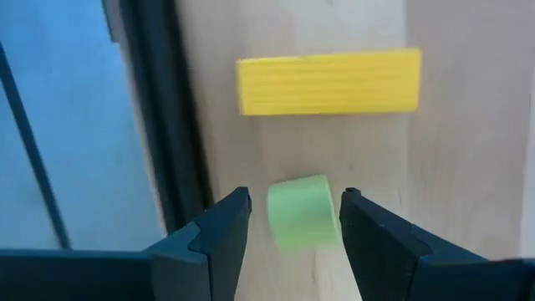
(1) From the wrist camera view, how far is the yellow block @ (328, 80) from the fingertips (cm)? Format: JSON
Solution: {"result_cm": 5}
